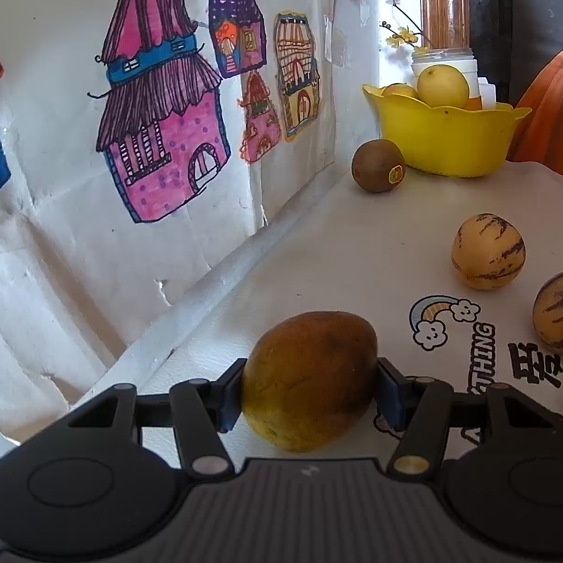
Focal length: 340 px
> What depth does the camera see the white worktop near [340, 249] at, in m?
0.267 metres or so.
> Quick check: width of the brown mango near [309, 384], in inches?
Looks like 2.0 inches.
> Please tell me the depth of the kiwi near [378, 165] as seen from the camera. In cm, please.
Close to 32.9 centimetres.
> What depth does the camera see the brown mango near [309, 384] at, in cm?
It's roughly 11.7 centimetres from the lens.
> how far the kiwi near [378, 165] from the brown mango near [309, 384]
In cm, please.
Around 27.2 centimetres.
